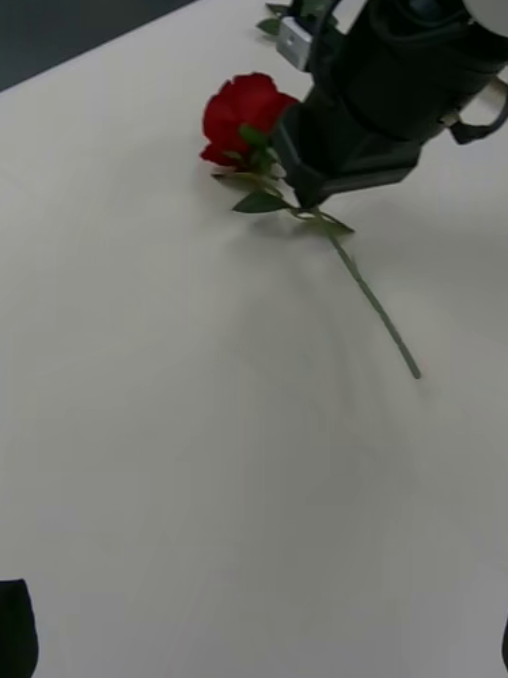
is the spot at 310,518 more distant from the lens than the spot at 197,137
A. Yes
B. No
B. No
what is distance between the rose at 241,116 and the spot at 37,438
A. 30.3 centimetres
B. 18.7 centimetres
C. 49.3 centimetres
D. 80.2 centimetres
A. 30.3 centimetres
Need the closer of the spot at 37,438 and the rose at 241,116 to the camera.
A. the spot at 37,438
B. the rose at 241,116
A. the spot at 37,438
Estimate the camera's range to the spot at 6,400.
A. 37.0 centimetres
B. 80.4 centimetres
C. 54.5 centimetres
A. 37.0 centimetres
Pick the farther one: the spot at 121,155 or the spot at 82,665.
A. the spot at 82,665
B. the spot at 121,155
B. the spot at 121,155
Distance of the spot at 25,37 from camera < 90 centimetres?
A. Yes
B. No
B. No
